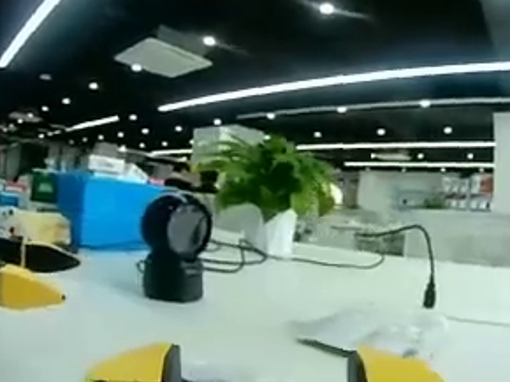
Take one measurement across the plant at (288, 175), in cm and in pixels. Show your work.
Physical size: about 28.9 cm
Edge pixels: (220, 182), (332, 171)
Size in the image = sqrt((332 - 220)^2 + (182 - 171)^2) = 113 px
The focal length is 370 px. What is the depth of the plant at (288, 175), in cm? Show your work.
Distance from the camera = focal length * physical size / size in the image = 370 * 28.9 / 113 = 94.6 cm
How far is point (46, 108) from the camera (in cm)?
557.1
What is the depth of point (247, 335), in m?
0.349
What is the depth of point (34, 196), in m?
0.738
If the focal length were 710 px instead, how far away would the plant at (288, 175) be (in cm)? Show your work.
Distance from the camera = focal length * physical size / size in the image = 710 * 28.9 / 113 = 181.6 cm
